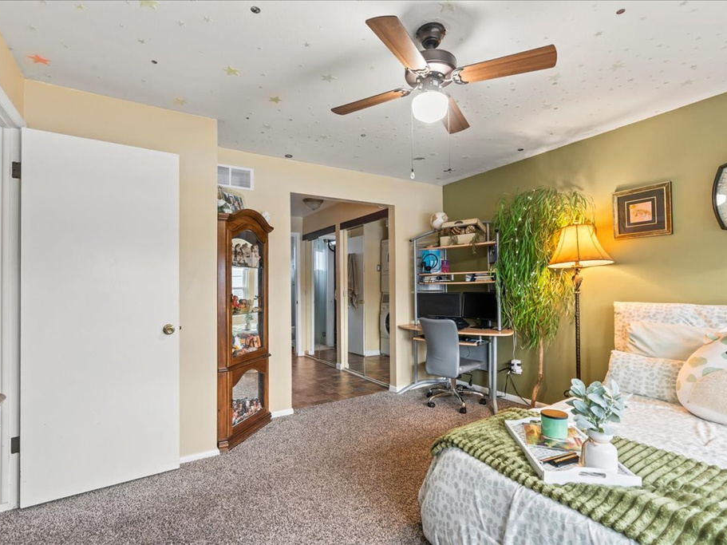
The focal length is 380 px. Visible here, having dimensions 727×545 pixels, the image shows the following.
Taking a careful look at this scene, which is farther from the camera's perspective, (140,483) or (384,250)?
(384,250)

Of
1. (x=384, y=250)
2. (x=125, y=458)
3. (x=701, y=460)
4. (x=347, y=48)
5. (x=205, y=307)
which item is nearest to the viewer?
(x=701, y=460)

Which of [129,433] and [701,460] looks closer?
[701,460]

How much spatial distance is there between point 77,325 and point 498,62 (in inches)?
102

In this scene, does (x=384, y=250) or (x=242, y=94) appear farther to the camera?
(x=384, y=250)

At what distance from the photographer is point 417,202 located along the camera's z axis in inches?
176

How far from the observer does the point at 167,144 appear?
8.56 feet

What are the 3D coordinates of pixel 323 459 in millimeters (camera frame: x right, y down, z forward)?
(-275, 1296, 2612)

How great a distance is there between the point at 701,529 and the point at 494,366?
263cm

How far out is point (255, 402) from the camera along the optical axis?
3257mm

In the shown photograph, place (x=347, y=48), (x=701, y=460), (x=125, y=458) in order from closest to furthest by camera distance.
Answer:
1. (x=701, y=460)
2. (x=347, y=48)
3. (x=125, y=458)

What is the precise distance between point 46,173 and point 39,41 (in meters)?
0.66

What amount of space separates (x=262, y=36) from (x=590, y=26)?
5.21 feet

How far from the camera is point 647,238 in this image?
275cm

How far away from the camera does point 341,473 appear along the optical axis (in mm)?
2406

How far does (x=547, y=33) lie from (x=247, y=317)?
2.81 metres

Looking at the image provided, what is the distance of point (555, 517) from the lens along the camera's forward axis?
3.89ft

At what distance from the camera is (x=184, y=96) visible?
243 centimetres

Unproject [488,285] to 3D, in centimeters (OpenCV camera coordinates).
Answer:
(135, 14, 401)

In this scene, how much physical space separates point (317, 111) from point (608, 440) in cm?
249

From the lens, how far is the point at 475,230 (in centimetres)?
388

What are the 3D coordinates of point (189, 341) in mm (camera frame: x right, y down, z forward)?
(-1221, 488, 2667)

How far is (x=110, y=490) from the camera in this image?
2.25m
